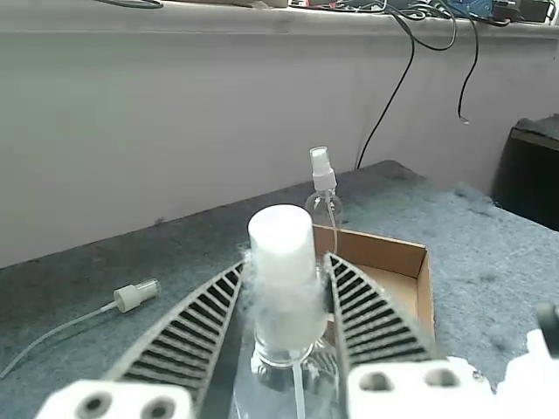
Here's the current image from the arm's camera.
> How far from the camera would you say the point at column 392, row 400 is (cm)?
around 7.1 cm
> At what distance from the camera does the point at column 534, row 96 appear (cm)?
around 112.8 cm
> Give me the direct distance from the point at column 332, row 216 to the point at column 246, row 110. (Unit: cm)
around 21.5 cm
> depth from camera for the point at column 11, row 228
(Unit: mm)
around 424 mm
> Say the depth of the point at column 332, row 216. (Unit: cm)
around 42.9 cm
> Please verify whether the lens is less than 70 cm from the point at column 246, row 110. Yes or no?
yes
